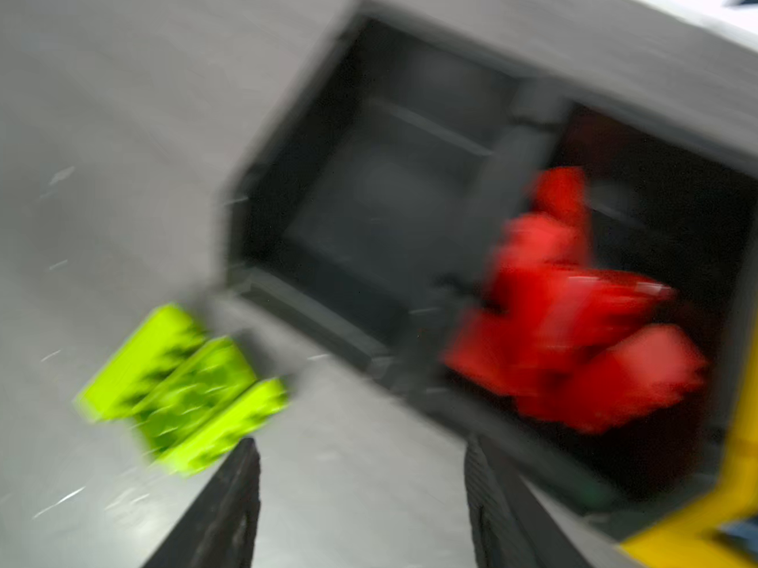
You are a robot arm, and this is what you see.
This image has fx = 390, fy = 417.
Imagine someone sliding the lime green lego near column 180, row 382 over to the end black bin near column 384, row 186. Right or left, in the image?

right

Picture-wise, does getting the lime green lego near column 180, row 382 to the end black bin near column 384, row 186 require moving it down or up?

up

